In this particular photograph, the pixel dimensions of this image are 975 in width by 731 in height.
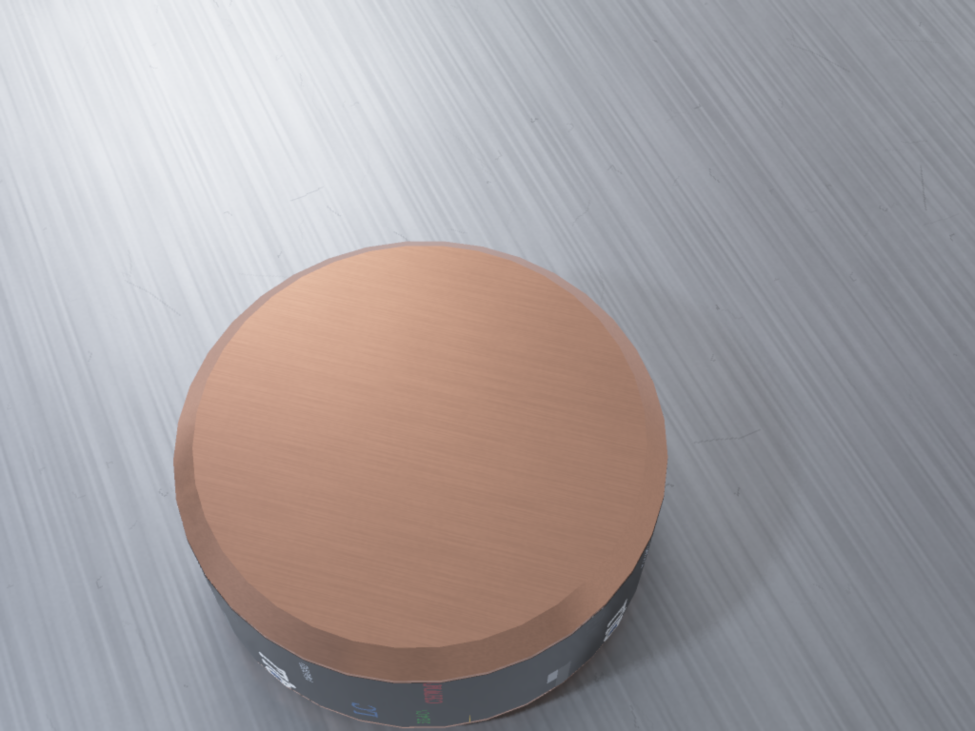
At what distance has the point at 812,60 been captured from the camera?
312 mm

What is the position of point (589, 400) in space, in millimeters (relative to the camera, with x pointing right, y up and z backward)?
(18, -6, -223)

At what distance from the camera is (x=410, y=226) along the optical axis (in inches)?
11.25

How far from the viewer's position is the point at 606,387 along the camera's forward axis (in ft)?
0.736

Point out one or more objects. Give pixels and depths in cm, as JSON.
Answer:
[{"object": "can", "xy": [422, 481], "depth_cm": 21.5}]

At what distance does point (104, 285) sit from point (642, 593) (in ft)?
0.429

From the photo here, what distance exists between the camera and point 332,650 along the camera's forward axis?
202 mm

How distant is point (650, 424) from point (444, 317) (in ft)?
0.136

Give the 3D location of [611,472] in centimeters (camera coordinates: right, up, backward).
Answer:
(2.1, -1.8, -21.6)

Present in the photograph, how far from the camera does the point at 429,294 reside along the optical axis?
0.768ft

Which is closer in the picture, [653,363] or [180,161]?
[653,363]

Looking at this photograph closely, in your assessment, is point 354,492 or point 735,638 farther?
point 735,638

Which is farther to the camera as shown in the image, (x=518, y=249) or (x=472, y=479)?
(x=518, y=249)

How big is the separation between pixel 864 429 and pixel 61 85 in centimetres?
19.9

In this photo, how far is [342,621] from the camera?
203 millimetres

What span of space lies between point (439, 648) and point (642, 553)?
38 mm

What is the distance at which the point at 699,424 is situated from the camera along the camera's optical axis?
0.855ft

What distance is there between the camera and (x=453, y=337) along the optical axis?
22.9 cm
